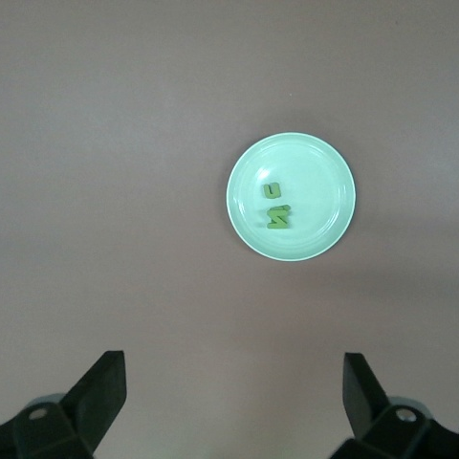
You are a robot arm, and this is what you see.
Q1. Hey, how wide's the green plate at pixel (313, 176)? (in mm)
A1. 200

